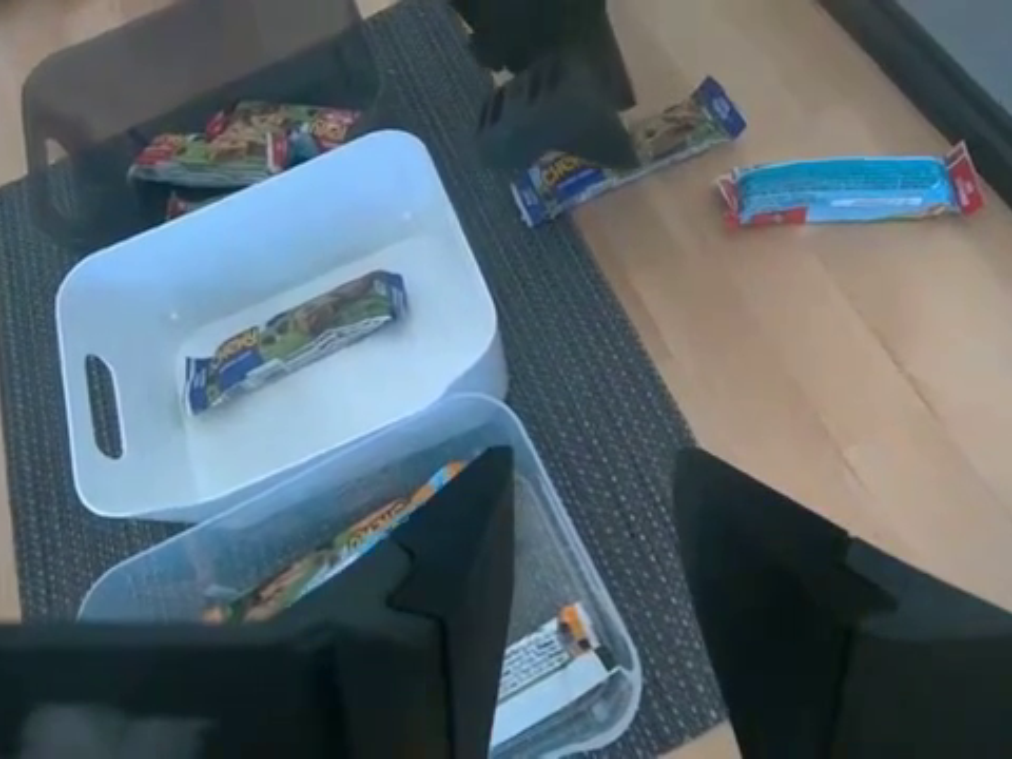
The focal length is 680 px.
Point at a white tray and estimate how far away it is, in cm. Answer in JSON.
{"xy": [351, 213], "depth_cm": 37.3}
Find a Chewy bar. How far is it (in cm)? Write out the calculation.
Position in the image: (698, 125)
Edge pixels: (519, 205), (732, 103)
Span in pixels = √((732 - 519)² + (205 - 103)²) = 236 px
Physical span ≈ 13.6 cm
Depth = focal length · physical span / span in pixels = 680 · 13.6 / 236 = 39.2 cm
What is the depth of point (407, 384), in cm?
37.0
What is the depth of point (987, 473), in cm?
31.4
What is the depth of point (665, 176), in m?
0.401
